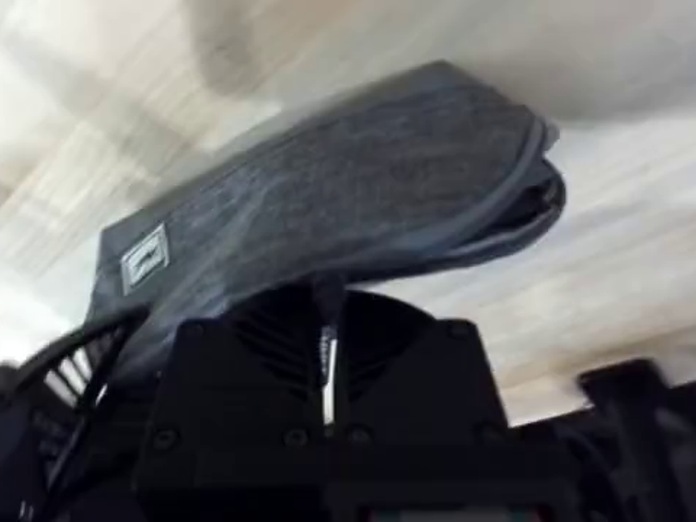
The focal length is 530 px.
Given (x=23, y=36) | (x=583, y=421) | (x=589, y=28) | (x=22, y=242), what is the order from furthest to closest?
1. (x=583, y=421)
2. (x=22, y=242)
3. (x=23, y=36)
4. (x=589, y=28)

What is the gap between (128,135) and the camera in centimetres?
26.1

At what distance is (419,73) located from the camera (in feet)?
0.737

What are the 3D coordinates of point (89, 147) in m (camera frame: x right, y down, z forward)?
(-0.134, -0.059, 0.268)

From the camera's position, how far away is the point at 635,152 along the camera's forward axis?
0.243 m

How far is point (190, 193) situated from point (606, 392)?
0.937 feet

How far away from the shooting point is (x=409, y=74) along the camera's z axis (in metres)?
0.226

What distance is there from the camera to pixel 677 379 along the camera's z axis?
351 mm

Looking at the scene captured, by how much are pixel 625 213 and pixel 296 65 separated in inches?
6.84

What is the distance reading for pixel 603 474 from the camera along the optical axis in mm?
345

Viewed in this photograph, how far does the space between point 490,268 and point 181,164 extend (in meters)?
0.176

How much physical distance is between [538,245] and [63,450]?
0.248m

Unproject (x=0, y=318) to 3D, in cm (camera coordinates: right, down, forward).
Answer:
(-26.0, 4.3, 38.5)

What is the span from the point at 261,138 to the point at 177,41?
0.056m

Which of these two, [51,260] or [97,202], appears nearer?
[97,202]

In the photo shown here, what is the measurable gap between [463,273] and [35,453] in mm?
226

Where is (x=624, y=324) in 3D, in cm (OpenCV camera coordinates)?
(16.2, 3.7, 32.0)

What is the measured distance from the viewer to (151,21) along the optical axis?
0.219 meters

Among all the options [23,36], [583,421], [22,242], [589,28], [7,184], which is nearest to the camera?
[589,28]

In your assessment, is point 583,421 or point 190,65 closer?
point 190,65

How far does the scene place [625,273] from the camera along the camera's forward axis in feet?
0.959

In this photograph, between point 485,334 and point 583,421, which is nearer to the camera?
point 485,334

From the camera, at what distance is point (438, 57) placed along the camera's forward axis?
0.220m
